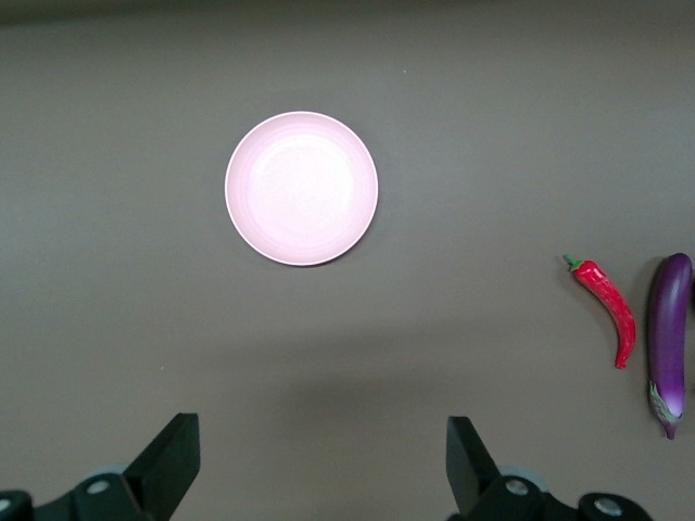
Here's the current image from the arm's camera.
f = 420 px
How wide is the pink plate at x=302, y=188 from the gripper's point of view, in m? 0.199m
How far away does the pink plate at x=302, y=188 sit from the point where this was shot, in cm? 56.3cm
